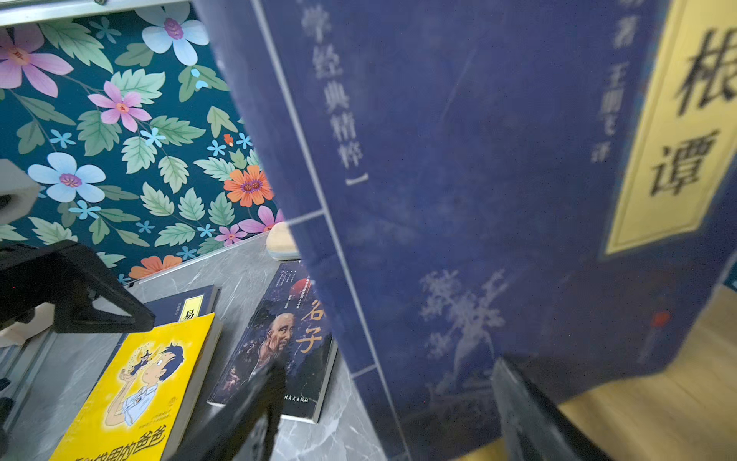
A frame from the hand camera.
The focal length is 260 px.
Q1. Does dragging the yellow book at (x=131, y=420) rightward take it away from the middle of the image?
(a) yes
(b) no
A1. b

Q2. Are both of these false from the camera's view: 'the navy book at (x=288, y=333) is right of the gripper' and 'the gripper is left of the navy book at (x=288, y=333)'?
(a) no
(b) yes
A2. b

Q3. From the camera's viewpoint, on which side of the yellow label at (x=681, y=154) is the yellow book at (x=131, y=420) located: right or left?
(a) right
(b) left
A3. b

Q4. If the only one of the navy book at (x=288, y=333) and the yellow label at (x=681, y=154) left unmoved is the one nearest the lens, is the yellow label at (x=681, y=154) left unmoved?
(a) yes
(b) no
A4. a

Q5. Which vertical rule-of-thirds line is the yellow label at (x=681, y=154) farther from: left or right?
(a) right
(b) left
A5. b

